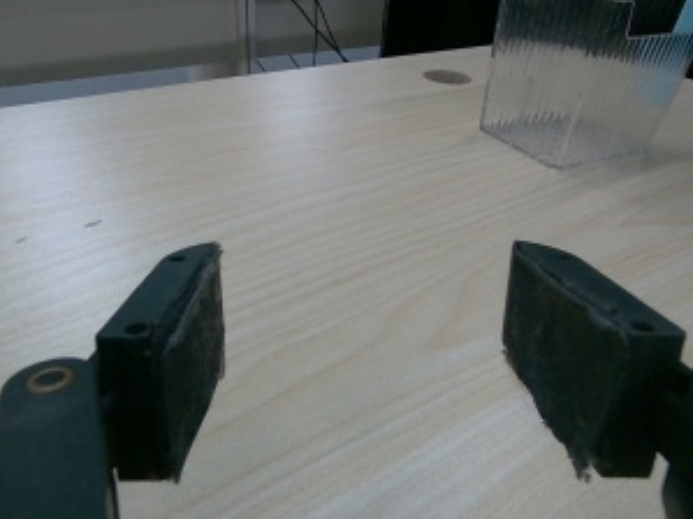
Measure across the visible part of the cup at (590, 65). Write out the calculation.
Real size ≈ 12.3 cm
Edge pixels: (494, 50), (680, 79)
Apparent size = √((680 - 494)² + (79 - 50)²) = 188 px
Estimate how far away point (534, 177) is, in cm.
33.2
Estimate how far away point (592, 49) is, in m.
0.292
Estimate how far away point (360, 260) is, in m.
0.244
